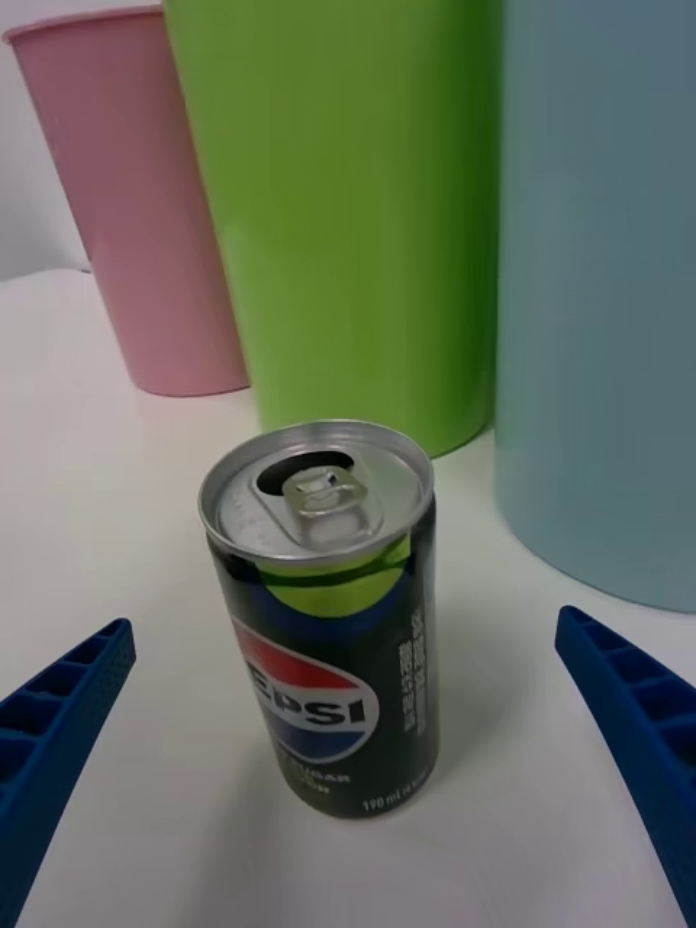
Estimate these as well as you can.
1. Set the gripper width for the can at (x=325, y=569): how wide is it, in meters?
0.047m.
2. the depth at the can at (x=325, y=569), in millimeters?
108mm.
